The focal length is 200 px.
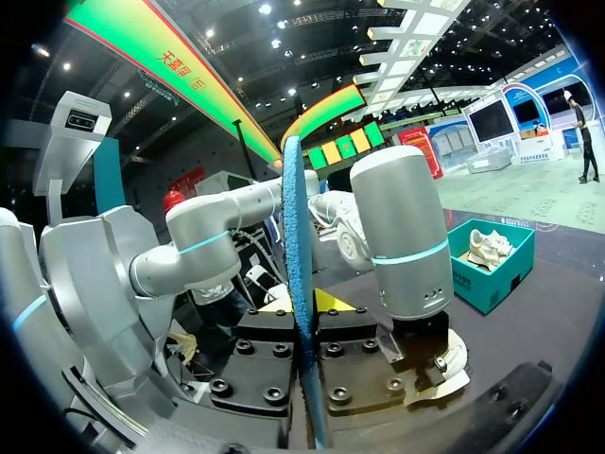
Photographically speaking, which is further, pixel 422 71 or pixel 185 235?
pixel 422 71

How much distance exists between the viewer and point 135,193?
5.651 m

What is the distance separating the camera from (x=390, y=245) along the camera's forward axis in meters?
0.186

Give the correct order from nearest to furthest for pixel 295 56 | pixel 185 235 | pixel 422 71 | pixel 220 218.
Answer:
pixel 185 235 < pixel 220 218 < pixel 295 56 < pixel 422 71

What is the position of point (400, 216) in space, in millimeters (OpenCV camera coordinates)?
(89, -1, 177)

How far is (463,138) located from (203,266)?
29.129ft

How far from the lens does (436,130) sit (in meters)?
6.234

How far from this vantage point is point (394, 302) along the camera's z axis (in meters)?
0.192

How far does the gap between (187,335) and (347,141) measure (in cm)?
792.6

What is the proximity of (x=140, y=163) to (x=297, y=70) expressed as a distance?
22.758 ft

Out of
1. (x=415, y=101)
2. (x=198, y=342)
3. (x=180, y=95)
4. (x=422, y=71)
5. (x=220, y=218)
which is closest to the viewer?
(x=220, y=218)

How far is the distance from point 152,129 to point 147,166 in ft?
5.667

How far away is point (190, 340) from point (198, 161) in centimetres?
692.8

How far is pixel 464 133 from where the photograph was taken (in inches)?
218.96

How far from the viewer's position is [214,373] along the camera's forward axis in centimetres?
142.5

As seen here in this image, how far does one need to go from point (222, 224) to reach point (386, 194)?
32.3cm

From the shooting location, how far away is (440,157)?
20.505 ft

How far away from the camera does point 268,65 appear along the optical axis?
16.133 ft

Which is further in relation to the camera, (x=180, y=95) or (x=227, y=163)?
(x=227, y=163)

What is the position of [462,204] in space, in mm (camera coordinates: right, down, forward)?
(3210, -262, 3205)

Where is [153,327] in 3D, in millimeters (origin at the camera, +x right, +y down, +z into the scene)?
(-403, 290, 351)

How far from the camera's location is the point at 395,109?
769.0 centimetres

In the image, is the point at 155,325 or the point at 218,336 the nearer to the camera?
the point at 155,325
